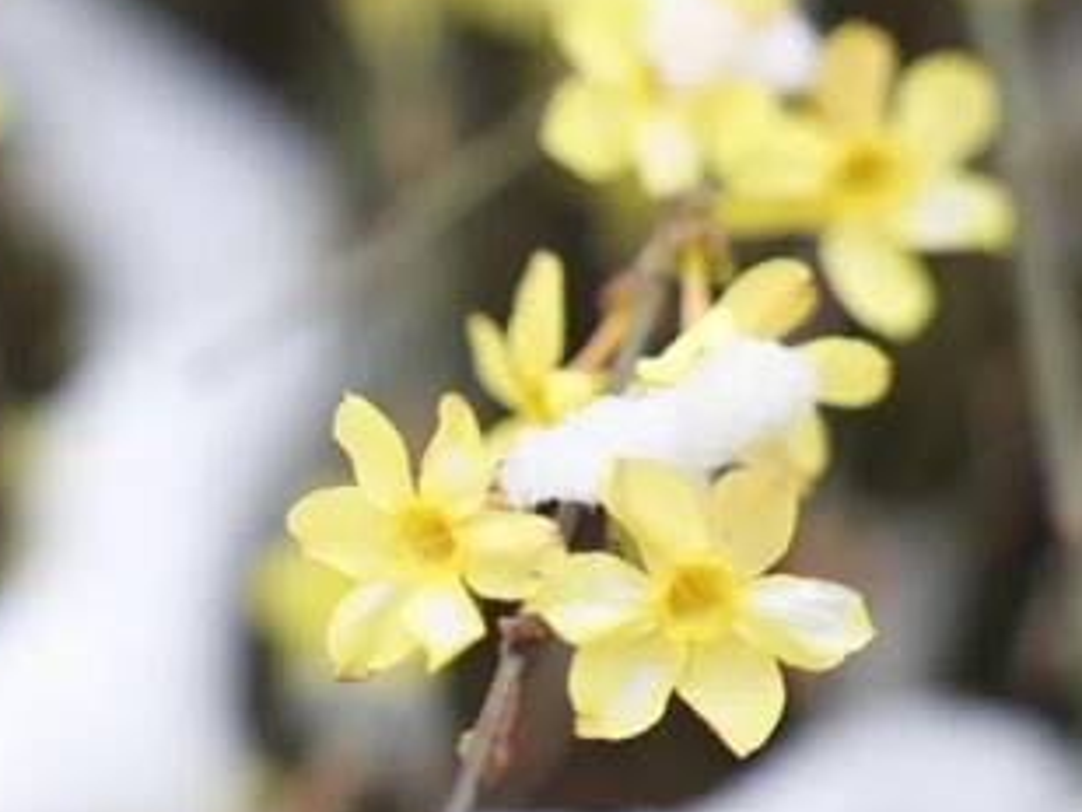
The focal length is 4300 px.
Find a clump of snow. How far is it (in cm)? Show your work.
Position in the image: (667, 425)
Edges: (498, 484), (814, 376)
Span in the image = sqrt((814 - 498)^2 + (484 - 376)^2) = 334 px
Physical span: about 2.5 cm
Depth = focal length * physical span / span in the image = 4300 * 2.5 / 334 = 32.2 cm
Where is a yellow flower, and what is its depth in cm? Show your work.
Position in the image: (695, 607)
Edges: (558, 635), (849, 589)
Span in the image = sqrt((849 - 558)^2 + (635 - 589)^2) = 295 px
Physical span: about 2.2 cm
Depth = focal length * physical span / span in the image = 4300 * 2.2 / 295 = 32.1 cm
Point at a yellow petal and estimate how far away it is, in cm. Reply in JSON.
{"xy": [803, 621], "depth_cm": 32.3}
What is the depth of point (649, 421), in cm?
32.4
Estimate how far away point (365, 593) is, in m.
0.331
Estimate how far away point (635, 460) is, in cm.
32.1
